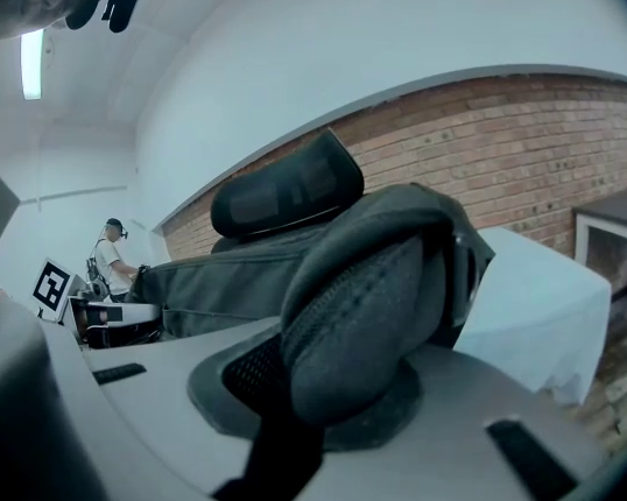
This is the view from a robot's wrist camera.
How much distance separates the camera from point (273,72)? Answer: The distance between the lens and point (273,72) is 0.622 meters.
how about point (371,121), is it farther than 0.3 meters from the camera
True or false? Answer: true
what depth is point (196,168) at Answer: Point (196,168) has a depth from the camera of 1.047 meters.
